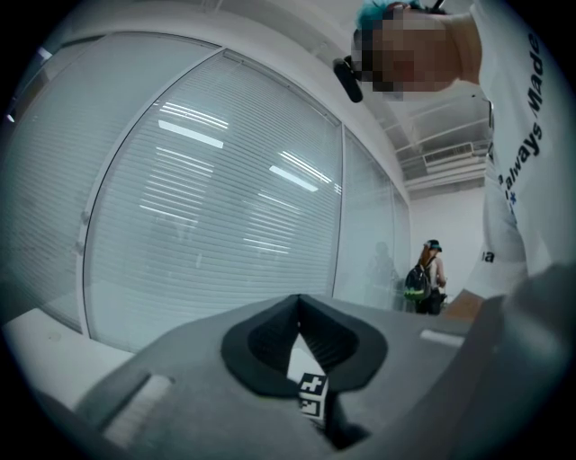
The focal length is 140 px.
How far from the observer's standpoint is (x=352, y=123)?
4.732ft

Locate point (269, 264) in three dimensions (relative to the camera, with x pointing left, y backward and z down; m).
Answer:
(0.095, -0.660, 0.175)

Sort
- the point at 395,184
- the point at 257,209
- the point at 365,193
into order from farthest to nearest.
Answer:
the point at 395,184
the point at 365,193
the point at 257,209

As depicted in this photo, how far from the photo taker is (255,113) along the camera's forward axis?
2.200ft

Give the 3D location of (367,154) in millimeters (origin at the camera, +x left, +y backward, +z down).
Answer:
(-1052, -1527, -1011)

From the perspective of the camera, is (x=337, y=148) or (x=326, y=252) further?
(x=337, y=148)

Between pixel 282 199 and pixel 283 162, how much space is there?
234 millimetres

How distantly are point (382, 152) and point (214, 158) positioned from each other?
271.8cm

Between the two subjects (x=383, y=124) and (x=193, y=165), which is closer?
(x=193, y=165)

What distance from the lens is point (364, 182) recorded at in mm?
1339

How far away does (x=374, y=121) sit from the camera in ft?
6.918

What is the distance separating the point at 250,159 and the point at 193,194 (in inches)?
13.06

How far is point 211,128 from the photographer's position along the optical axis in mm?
536

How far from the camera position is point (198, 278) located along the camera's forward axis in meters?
0.482

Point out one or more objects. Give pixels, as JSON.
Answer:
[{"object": "backpack", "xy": [421, 280]}]

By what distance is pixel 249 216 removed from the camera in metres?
0.624

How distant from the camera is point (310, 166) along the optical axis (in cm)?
87.5

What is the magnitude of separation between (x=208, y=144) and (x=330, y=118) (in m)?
1.262
